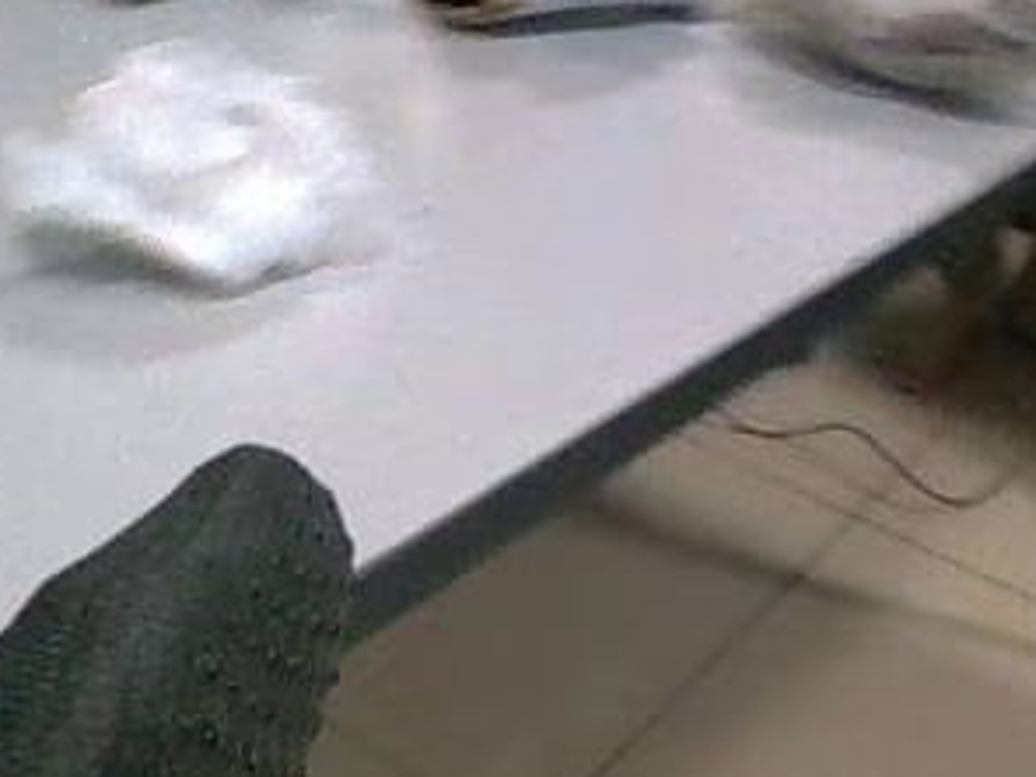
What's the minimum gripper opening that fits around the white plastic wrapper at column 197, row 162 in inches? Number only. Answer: 1.9
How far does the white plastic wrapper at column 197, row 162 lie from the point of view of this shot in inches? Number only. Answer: 11.5
